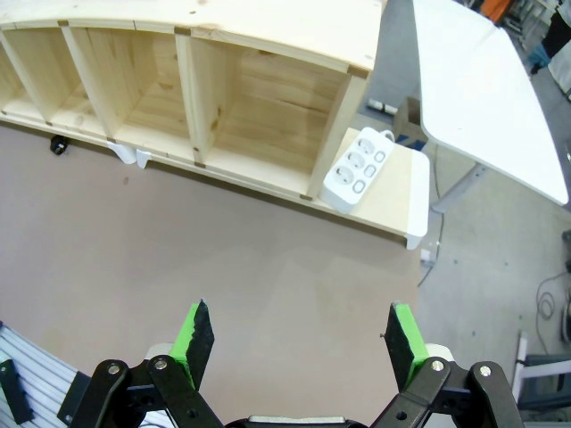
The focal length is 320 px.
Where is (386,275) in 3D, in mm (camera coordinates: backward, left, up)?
(-571, -185, -99)

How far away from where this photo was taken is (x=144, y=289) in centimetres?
49.8

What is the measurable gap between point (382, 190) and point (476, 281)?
4.774 feet

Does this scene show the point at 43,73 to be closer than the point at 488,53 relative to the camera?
Yes

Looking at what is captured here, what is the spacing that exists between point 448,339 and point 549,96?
344.3 cm

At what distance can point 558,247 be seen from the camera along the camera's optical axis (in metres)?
1.86

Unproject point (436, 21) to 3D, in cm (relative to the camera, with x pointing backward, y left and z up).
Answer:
(-107.5, -63.7, 84.9)

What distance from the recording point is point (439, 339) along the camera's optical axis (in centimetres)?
146.1

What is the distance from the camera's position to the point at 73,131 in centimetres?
53.2

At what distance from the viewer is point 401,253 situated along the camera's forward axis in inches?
23.41

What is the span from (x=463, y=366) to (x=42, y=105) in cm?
198.0

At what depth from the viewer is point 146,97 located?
0.57 meters

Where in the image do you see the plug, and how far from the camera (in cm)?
(59, 144), 56.0 cm

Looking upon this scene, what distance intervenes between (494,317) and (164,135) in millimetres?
1893

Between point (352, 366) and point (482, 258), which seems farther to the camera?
point (482, 258)

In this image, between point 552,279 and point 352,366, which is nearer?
point 352,366

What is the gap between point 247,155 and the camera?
548mm

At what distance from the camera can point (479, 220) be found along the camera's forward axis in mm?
1812
